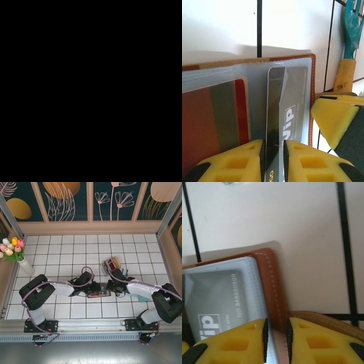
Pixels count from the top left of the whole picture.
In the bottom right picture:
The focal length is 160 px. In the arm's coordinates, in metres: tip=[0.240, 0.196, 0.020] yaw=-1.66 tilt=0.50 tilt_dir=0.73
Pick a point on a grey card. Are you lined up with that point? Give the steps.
Grey card: at (211, 293)
Going straight down, the gripper lands at: (280, 322)
Offset right in the picture ≈ -0.045 m
Offset up in the picture ≈ 0.015 m
Picture right, in the arm's axes = (cos(yaw), sin(yaw)) = (cos(-1.66), sin(-1.66)) = (-0.089, -0.996)
Picture up, in the arm's axes = (-sin(yaw), cos(yaw)) = (0.996, -0.089)
Move = offset right × picture right + offset up × picture up = -0.045 × (-0.089, -0.996) + 0.015 × (0.996, -0.089) = (0.019, 0.043) m
Target = tip + move = (0.240, 0.196) + (0.019, 0.043) = (0.259, 0.239) m
Distance to move = √(0.019² + 0.043²) = 0.047 m
Lined up (within 0.02 m)? 0.047 ≥ 0.02, so no
